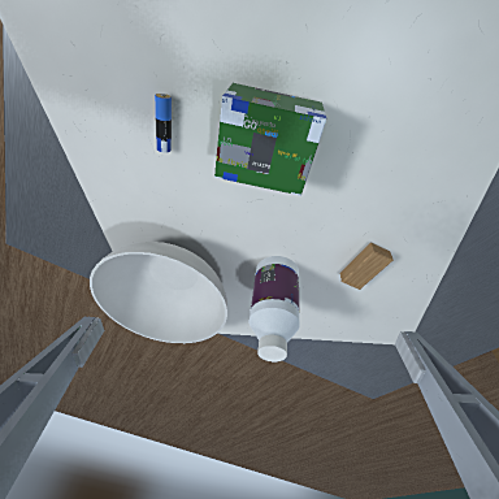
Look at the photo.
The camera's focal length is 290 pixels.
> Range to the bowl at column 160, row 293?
Approximately 0.437 meters.
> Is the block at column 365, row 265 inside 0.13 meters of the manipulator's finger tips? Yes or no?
No.
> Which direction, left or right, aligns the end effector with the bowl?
Left.
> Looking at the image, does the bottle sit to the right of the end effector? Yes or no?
Yes.
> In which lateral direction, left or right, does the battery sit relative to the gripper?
Left.
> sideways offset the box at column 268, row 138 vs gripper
Right by 0.010 meters.
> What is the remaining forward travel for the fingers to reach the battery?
Approximately 0.212 meters.
